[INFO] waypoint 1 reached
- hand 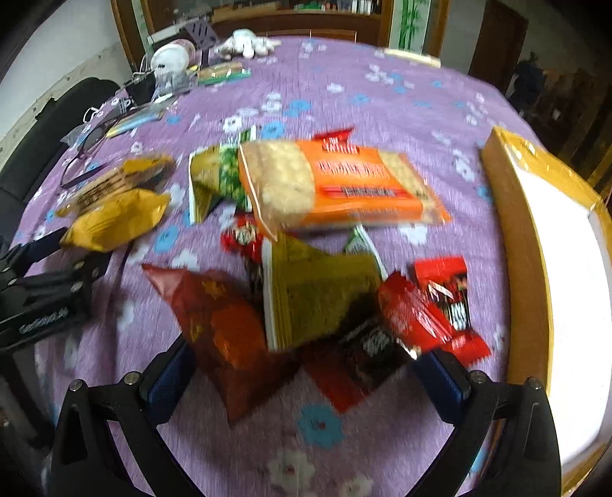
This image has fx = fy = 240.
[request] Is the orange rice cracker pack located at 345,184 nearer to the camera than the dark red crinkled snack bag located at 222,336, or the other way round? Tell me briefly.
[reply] The dark red crinkled snack bag is in front.
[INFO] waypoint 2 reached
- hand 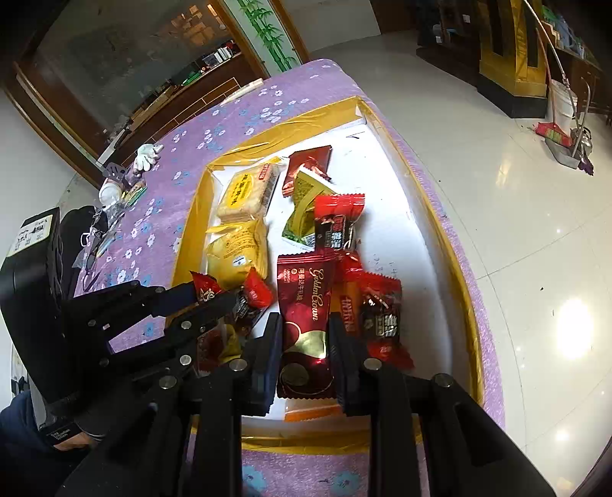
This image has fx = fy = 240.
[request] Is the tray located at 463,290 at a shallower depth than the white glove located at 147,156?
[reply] yep
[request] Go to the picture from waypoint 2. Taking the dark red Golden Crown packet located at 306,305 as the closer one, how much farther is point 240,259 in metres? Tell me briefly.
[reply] By about 0.077 m.
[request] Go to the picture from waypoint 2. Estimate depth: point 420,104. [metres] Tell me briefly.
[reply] Estimated at 1.388 m.
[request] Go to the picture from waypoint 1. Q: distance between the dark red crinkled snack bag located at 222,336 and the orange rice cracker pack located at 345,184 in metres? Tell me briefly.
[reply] That's roughly 0.091 m.
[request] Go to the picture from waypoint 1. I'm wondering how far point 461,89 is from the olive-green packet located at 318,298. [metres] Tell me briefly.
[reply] Best guess: 0.471 m.
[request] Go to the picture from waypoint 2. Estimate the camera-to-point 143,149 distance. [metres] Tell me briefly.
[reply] The depth is 0.595 m.
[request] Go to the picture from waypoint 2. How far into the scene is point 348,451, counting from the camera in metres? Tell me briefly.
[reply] Depth: 0.088 m.
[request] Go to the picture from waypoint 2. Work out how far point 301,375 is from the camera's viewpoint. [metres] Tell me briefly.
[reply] Approximately 0.110 m.
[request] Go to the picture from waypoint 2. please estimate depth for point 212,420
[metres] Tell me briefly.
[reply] Its depth is about 0.050 m.
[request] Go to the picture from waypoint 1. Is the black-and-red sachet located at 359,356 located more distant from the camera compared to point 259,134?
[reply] nope
